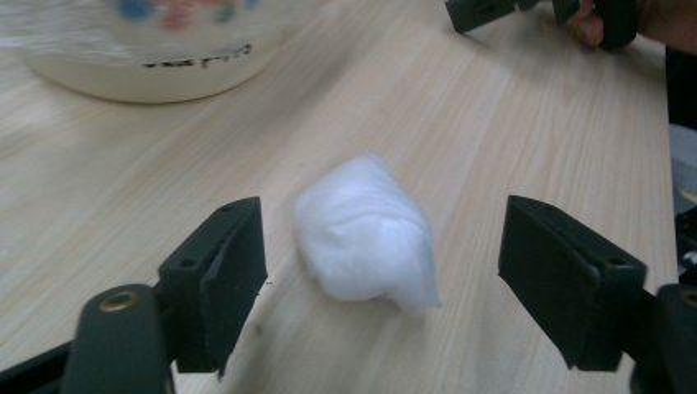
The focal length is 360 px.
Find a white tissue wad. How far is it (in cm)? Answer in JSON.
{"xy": [364, 235], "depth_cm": 11.4}
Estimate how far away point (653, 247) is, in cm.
17.7
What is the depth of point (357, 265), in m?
0.112
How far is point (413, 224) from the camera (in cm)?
11.8
